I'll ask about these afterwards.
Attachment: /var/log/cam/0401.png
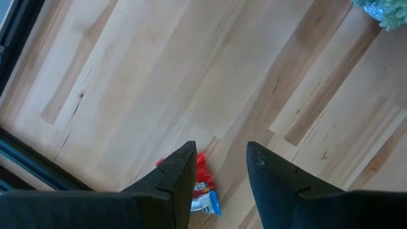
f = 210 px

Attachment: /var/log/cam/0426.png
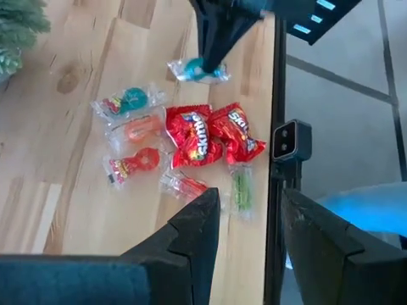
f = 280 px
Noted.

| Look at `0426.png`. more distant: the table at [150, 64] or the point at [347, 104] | the point at [347, 104] |
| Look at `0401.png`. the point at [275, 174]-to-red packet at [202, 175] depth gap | 20.0cm |
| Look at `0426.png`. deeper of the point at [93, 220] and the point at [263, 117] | the point at [263, 117] |
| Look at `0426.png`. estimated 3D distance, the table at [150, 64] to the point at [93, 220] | 19.2cm |
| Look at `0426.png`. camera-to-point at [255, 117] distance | 37.3cm |
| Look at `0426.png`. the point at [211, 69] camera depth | 30.3cm |
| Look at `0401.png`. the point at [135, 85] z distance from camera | 29.2cm |
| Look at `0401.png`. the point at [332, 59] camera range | 26.0cm |
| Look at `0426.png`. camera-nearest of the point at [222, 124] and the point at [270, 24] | the point at [222, 124] |
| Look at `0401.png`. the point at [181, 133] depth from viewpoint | 29.1cm |
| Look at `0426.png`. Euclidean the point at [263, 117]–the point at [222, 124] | 8.0cm |
